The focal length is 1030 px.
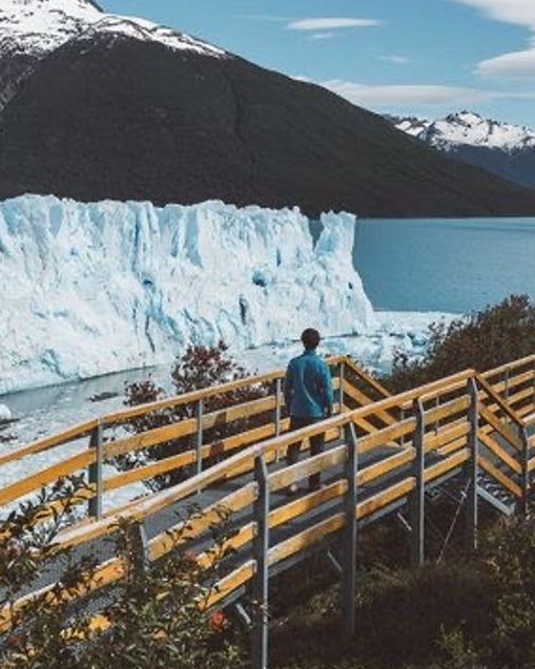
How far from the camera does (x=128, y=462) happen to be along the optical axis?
46.4 feet

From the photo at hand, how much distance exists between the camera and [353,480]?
886cm

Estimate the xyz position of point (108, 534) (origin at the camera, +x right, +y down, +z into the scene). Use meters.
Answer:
(-0.94, 1.18, 6.20)

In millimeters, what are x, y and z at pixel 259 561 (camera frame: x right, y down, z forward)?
(-59, 1667, 7667)

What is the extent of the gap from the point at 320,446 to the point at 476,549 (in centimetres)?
187

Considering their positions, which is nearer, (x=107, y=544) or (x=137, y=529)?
(x=137, y=529)

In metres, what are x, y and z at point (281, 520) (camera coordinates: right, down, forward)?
(0.11, 1.48, 8.26)

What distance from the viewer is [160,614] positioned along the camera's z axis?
4279mm

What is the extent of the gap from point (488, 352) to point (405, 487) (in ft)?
42.2

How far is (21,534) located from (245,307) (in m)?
50.6

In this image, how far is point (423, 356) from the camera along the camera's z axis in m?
29.1

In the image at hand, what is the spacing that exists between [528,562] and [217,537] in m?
4.54

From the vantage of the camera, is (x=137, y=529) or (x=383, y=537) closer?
(x=137, y=529)

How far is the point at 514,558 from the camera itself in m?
8.76

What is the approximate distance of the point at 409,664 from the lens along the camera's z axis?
805cm

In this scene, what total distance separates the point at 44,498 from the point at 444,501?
858 centimetres

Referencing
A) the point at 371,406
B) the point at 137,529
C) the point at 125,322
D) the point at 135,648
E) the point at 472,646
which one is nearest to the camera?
the point at 135,648

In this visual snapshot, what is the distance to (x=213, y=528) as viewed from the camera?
5.10 metres

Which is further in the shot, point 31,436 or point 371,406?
point 31,436

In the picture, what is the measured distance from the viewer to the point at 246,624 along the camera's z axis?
8.22 metres

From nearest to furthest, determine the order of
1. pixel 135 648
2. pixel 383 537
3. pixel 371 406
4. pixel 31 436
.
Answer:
pixel 135 648 < pixel 371 406 < pixel 383 537 < pixel 31 436

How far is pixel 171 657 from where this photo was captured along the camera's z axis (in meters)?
4.12

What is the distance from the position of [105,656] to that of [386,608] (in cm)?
537
